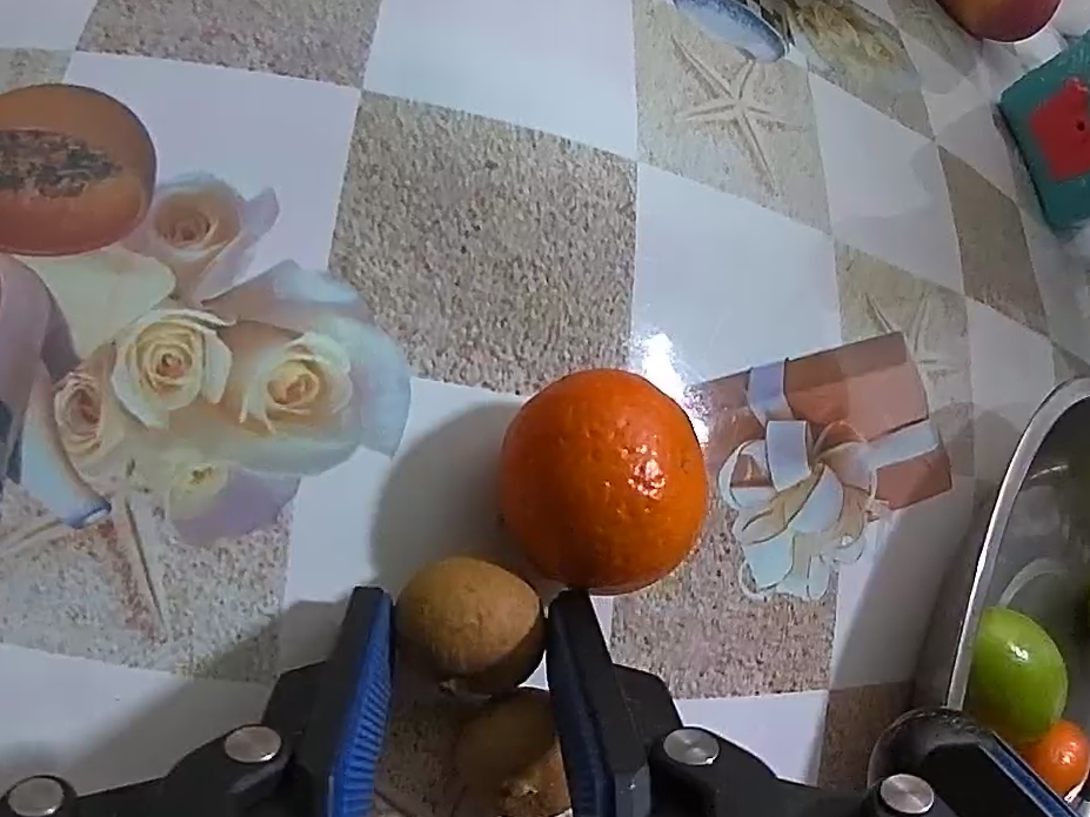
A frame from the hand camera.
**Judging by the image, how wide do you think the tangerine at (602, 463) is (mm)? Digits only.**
37

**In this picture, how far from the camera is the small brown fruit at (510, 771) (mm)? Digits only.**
112

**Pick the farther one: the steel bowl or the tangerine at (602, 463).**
steel bowl

